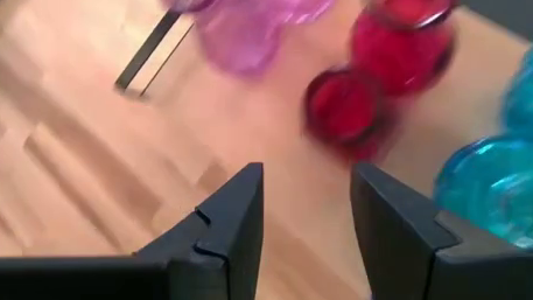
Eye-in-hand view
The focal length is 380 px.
Q1. Should the end effector go left or right so it's aligned with the red vase at (402, 29)? Use a full sentence.
A1. To bring the tool in line with the red vase at (402, 29), nudge it right.

Q2. Would the red vase at (402, 29) remain out ahead of the end effector after it moves 140 mm forward?
A2. no

Q3. wrist camera vertical offset from the tool axis to the red vase at (402, 29)
(in mm) Use a full sentence.
A3. The up/down offset of the red vase at (402, 29) from the tool axis, in the tool frame, is 30 mm up.

